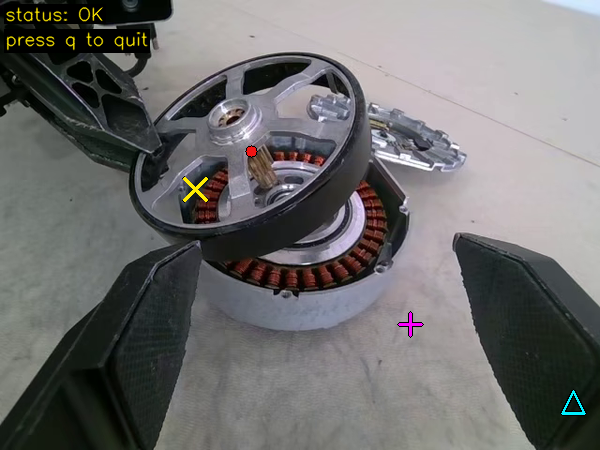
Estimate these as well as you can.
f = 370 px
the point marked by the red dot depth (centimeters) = 12.9
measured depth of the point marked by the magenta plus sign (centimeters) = 14.6
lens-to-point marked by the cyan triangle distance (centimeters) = 5.9
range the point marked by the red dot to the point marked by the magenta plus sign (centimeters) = 9.0
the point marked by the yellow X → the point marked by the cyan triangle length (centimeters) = 12.6
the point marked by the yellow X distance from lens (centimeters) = 14.4
